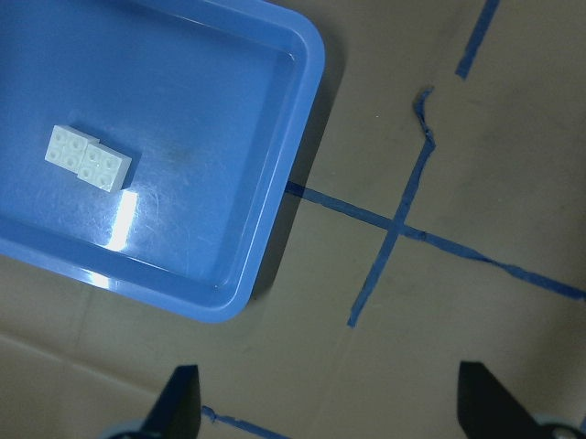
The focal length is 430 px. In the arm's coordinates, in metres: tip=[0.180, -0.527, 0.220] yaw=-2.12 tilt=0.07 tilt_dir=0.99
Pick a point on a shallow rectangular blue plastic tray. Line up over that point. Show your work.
Shallow rectangular blue plastic tray: pixel (198, 87)
Spot straight below the gripper: (326, 255)
Gap right in the picture ≈ -0.109 m
Gap up in the picture ≈ 0.150 m
Picture right, in the arm's axes = (cos(yaw), sin(yaw)) = (cos(-2.12), sin(-2.12)) = (-0.522, -0.853)
Picture up, in the arm's axes = (-sin(yaw), cos(yaw)) = (0.853, -0.522)
Move = gap right × picture right + gap up × picture up = -0.109 × (-0.522, -0.853) + 0.150 × (0.853, -0.522) = (0.185, 0.015) m
Target = tip + move = (0.180, -0.527) + (0.185, 0.015) = (0.365, -0.512) m
Distance to move = √(0.185² + 0.015²) = 0.186 m
Already lined up (within 0.02 m)? 0.186 ≥ 0.02, so no
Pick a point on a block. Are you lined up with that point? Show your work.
Block: pixel (104, 166)
Spot straight below the gripper: (326, 255)
Gap right in the picture ≈ -0.189 m
Gap up in the picture ≈ 0.083 m
Picture right, in the arm's axes = (cos(yaw), sin(yaw)) = (cos(-2.12), sin(-2.12)) = (-0.522, -0.853)
Picture up, in the arm's axes = (-sin(yaw), cos(yaw)) = (0.853, -0.522)
Move = gap right × picture right + gap up × picture up = -0.189 × (-0.522, -0.853) + 0.083 × (0.853, -0.522) = (0.169, 0.118) m
Target = tip + move = (0.180, -0.527) + (0.169, 0.118) = (0.349, -0.409) m
Distance to move = √(0.169² + 0.118²) = 0.206 m
Lined up (within 0.02 m)? 0.206 ≥ 0.02, so no
